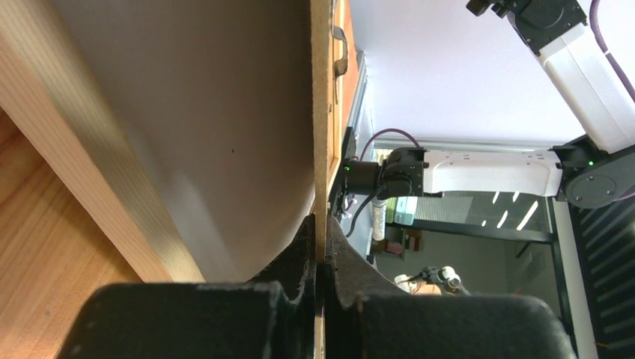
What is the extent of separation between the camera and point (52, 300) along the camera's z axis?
0.136 meters

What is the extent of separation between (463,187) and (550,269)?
172.05 inches

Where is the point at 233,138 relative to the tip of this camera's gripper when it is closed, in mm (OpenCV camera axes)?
(-60, -47, 70)

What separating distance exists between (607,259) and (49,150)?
14.543ft

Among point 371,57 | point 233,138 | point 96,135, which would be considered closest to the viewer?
point 96,135

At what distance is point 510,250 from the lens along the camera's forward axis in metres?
4.633

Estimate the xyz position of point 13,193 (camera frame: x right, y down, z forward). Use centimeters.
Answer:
(-11.6, 0.4, 11.9)

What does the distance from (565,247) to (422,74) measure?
423.1 cm

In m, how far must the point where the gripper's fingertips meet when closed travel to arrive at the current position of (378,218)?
0.878

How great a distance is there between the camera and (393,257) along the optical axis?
17.156ft

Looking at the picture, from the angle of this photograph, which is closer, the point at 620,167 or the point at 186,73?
the point at 186,73

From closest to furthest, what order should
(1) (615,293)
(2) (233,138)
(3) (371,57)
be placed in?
1. (2) (233,138)
2. (3) (371,57)
3. (1) (615,293)

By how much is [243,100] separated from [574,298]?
4497 millimetres

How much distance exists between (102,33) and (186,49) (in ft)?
0.164

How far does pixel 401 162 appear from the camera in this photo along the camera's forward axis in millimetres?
541

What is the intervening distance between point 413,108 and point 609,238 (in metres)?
3.769

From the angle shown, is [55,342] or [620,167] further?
[620,167]

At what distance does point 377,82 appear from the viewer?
797 millimetres

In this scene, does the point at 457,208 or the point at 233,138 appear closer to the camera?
the point at 233,138

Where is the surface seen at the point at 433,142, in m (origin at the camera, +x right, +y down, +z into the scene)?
(0.315, -0.116, 0.930)

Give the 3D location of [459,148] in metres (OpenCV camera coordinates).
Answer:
(0.377, -0.095, 0.895)

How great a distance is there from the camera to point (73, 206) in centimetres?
14.1

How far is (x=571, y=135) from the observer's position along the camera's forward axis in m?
0.805

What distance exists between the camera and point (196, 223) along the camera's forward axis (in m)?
0.187

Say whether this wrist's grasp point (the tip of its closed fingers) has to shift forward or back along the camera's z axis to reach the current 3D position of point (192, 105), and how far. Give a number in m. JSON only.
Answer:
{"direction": "forward", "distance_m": 0.029}

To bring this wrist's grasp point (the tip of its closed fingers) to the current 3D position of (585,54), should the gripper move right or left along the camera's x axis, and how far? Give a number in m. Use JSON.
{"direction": "right", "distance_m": 0.313}

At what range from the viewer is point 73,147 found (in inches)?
4.04
